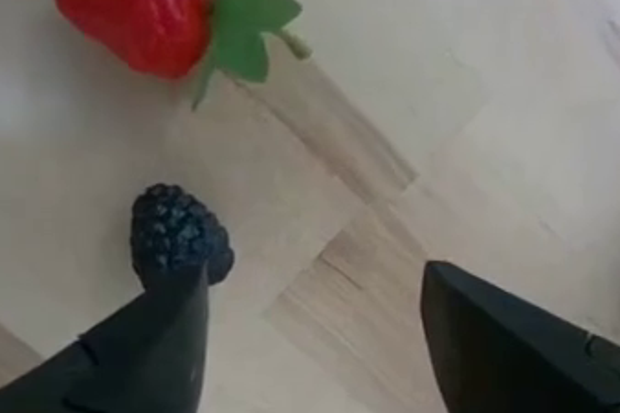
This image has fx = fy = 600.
1. If only the right half of the picture were kept, would the strawberry at <175, 10> be cropped out?
yes
2. Would it be wrong to say the strawberry at <175, 10> is in the right half of the picture?
yes
